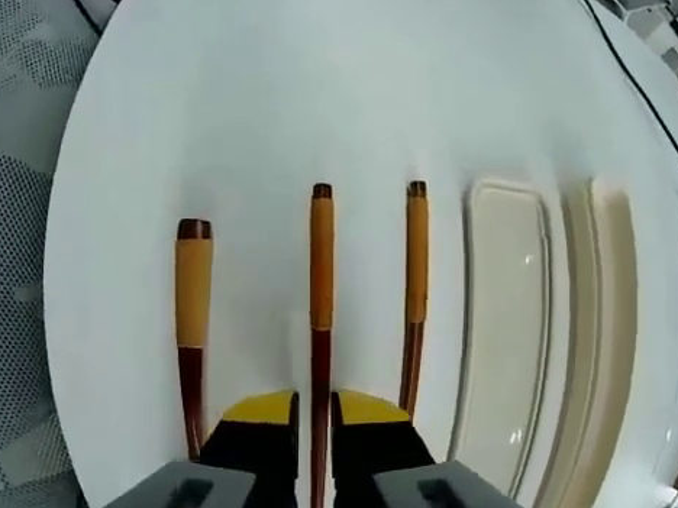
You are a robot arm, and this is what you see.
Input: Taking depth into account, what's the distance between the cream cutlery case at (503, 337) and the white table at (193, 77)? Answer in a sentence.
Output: My estimate is 21.6 cm.
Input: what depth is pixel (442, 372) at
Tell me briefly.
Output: 12.8 cm.
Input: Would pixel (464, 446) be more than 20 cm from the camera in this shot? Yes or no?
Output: No
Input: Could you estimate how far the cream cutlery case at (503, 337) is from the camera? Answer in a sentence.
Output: It's 13.3 cm away.
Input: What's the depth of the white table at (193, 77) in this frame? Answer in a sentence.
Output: It's roughly 13.9 cm from the lens.
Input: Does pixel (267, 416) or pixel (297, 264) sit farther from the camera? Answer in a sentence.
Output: Pixel (297, 264) is more distant.
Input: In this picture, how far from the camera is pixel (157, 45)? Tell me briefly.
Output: Looks like 14.1 cm.
